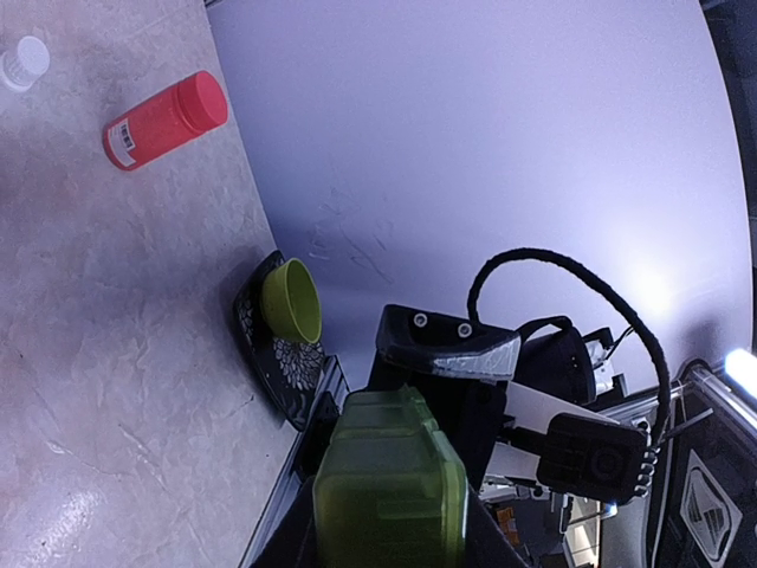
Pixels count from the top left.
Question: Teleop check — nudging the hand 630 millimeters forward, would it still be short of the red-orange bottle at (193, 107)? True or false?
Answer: False.

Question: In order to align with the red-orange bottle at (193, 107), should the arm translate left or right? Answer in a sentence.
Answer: Relative to my fingers, the red-orange bottle at (193, 107) is on my left.

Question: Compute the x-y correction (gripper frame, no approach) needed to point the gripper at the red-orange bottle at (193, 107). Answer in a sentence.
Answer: The sideways and vertical offset from the gripper's axis to the red-orange bottle at (193, 107) is 145 millimeters to the left and 87 millimeters up.

